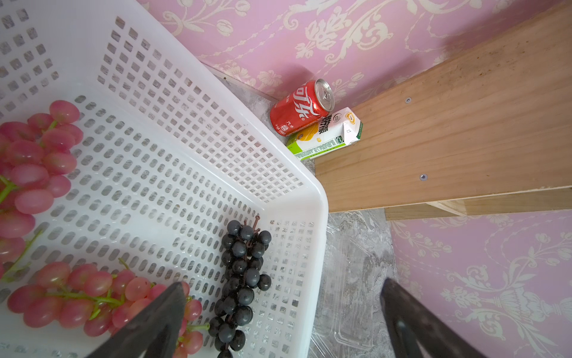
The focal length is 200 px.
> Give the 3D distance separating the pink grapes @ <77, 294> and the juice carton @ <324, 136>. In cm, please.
34.3 centimeters
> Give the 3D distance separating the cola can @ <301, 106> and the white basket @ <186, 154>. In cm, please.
19.3 centimeters
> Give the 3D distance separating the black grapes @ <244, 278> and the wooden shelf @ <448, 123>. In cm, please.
35.6 centimeters
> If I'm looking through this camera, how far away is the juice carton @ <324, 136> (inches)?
13.9 inches
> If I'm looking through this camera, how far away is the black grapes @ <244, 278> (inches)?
10.1 inches
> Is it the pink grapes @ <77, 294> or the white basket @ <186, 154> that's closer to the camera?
the pink grapes
